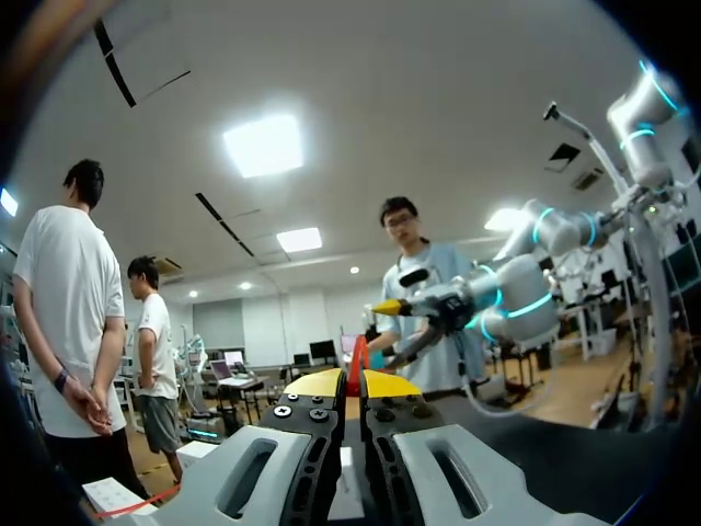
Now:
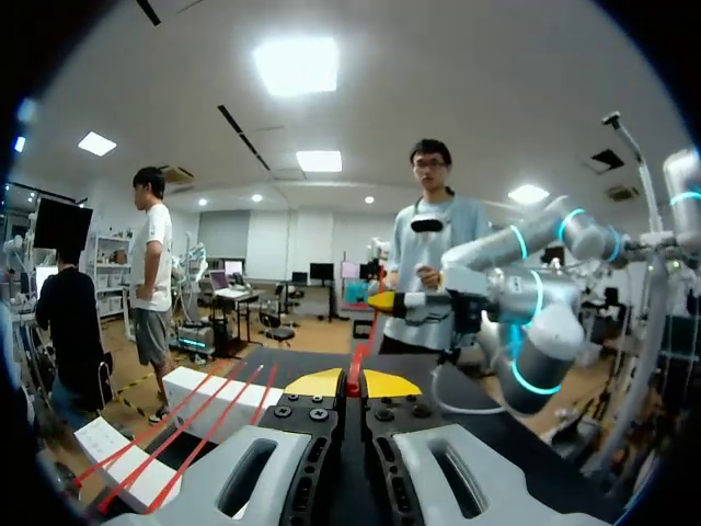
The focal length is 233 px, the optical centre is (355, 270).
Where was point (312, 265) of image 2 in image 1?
[312, 345]
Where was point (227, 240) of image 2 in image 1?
[223, 331]
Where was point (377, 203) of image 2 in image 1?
[362, 271]
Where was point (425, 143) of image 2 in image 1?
[390, 202]
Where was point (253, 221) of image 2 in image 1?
[246, 310]
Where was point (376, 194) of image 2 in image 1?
[359, 263]
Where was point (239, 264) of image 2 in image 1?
[239, 354]
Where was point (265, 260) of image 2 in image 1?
[264, 346]
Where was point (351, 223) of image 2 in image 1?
[341, 296]
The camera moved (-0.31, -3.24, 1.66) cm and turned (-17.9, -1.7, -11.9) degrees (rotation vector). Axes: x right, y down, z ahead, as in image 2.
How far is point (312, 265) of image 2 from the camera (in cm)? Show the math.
Match in image 1: (312, 345)
Lens distortion: small
Corrected for the turn = (312, 345) rotated by (17.9, 1.7, 11.9) degrees = (314, 261)
Shift in y = 261 - 265 = -4 px, too small to triangulate
Depth ~ 483.7 cm
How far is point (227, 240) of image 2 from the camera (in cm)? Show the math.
Match in image 1: (223, 331)
Lens distortion: too large to triangulate
Depth ~ 493.4 cm
